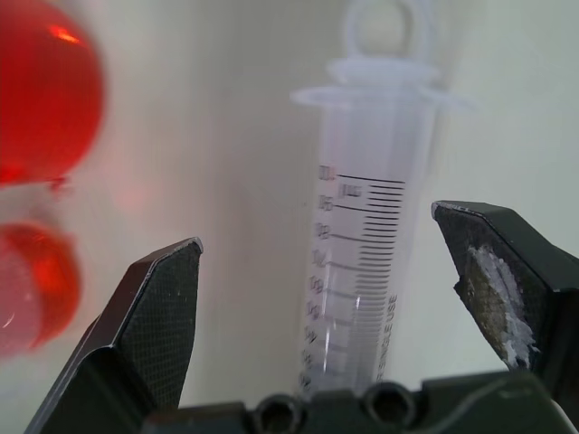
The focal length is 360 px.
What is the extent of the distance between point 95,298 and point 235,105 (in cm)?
10.1

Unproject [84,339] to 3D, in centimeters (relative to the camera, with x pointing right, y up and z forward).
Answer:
(-3.5, -2.1, 6.2)

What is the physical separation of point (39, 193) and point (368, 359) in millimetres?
143

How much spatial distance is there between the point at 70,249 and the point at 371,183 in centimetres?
12.8

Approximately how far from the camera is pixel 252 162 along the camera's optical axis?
0.124 meters

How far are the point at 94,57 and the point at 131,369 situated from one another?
11.9 centimetres

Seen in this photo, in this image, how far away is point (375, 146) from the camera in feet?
0.311

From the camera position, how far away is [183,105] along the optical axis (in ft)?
0.420

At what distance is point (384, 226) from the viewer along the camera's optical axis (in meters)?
0.091

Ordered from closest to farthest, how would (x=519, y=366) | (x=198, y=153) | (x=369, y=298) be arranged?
(x=519, y=366), (x=369, y=298), (x=198, y=153)

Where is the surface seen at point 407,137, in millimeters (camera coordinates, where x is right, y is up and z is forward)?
(34, 22, 100)

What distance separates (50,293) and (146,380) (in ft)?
0.389

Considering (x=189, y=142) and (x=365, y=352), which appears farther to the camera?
(x=189, y=142)

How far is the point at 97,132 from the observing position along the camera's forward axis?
0.138 metres

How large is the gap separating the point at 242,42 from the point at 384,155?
63 millimetres

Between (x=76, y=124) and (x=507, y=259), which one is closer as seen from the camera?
(x=507, y=259)

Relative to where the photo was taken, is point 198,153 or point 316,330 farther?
point 198,153

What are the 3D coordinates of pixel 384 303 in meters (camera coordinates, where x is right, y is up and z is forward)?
(0.027, -0.023, 0.096)

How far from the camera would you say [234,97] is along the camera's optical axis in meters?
0.122

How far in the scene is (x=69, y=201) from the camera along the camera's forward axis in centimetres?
14.5

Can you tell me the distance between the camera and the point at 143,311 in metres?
0.068

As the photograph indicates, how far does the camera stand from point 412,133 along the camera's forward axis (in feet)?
0.332

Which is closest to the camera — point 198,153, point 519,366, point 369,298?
point 519,366
